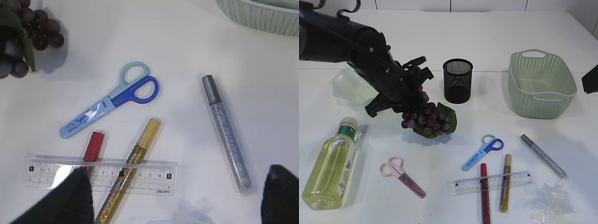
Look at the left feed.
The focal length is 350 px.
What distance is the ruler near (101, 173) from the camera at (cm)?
Roughly 38.0 cm.

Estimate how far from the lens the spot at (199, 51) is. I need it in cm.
Roughly 39.7 cm.

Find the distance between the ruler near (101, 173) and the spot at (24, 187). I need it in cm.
Roughly 9.4 cm.

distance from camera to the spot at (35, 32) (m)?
Roughly 0.403 m.

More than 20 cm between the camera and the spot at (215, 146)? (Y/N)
Y.

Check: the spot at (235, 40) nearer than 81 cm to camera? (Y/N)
Y.

